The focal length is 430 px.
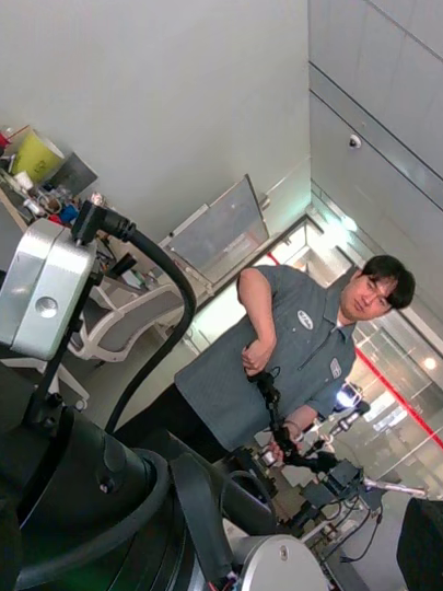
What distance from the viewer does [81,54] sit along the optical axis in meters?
2.049

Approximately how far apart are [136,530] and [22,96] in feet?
7.594

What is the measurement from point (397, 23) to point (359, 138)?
1225 mm

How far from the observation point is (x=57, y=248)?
13.6 cm

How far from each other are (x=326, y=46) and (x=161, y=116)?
131.6 centimetres

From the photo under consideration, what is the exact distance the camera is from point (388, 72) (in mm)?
2747

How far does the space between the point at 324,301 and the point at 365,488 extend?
62.6 centimetres

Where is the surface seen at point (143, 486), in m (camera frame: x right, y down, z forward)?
(-0.034, 0.084, 0.186)

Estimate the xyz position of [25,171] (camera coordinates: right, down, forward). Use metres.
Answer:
(-0.990, -0.630, 2.145)

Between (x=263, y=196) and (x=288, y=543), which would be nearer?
(x=288, y=543)

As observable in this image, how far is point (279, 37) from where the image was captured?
289.7 cm

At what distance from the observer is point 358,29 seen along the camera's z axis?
8.777 ft

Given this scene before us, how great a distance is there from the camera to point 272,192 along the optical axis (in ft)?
15.637

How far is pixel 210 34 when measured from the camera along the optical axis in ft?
8.164

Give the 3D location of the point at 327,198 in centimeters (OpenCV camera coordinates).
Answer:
(125.1, -114.6, 510.6)

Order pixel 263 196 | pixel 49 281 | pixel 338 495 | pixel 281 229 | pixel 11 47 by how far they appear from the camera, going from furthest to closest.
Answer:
pixel 281 229, pixel 263 196, pixel 11 47, pixel 338 495, pixel 49 281

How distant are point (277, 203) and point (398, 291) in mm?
3869

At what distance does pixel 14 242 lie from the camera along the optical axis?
2.744 metres

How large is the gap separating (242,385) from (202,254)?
10.659ft

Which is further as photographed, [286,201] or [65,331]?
[286,201]

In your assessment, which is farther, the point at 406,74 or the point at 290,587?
the point at 406,74

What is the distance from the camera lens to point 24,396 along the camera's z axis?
6.67 inches

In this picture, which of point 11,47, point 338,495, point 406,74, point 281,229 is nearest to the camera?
point 338,495
